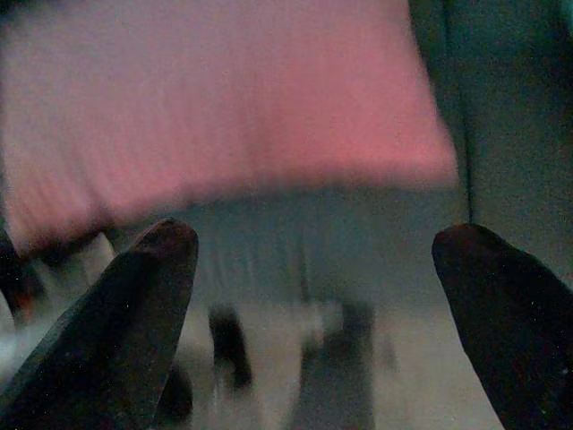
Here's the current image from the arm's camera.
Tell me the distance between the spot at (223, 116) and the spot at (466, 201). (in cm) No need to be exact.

22 cm.

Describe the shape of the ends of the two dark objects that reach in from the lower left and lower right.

rounded, blunt tips

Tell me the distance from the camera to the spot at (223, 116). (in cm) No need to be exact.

31 cm.

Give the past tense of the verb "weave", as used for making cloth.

wove

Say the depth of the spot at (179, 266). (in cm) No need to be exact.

9 cm.

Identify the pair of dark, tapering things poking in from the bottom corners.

gripper fingers

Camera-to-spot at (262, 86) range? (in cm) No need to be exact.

30 cm.

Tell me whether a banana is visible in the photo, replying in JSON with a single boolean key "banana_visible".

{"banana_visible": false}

